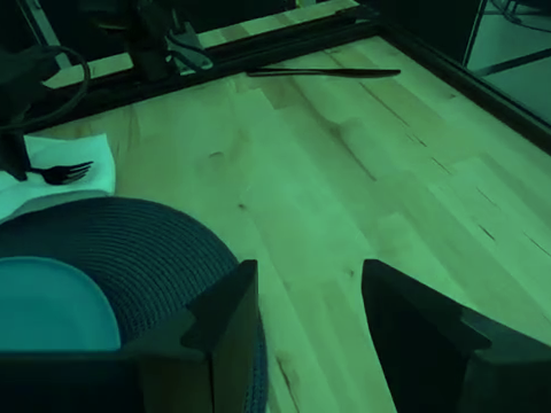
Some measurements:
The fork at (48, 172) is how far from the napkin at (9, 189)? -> 5 cm
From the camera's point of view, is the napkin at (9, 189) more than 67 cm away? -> no
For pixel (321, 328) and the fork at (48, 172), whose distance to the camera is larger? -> the fork at (48, 172)
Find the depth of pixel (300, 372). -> 27 cm
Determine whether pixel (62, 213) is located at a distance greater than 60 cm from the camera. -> no
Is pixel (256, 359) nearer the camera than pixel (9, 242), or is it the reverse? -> pixel (256, 359)
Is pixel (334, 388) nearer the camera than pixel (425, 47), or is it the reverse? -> pixel (334, 388)
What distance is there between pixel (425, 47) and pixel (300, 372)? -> 50 cm
